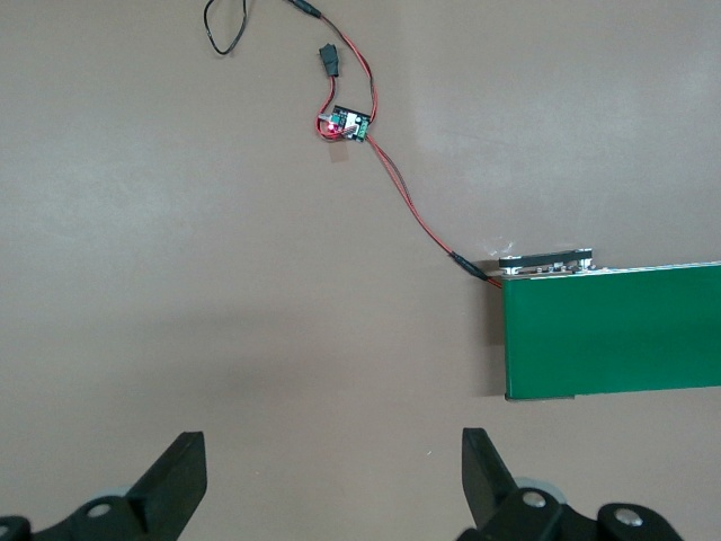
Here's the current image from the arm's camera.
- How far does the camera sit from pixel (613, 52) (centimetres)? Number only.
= 54.7
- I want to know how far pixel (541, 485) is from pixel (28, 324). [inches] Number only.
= 30.2
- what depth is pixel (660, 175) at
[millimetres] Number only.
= 563
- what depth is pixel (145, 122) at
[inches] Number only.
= 22.7
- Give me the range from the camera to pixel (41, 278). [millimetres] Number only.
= 607
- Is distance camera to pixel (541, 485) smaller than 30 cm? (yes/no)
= no
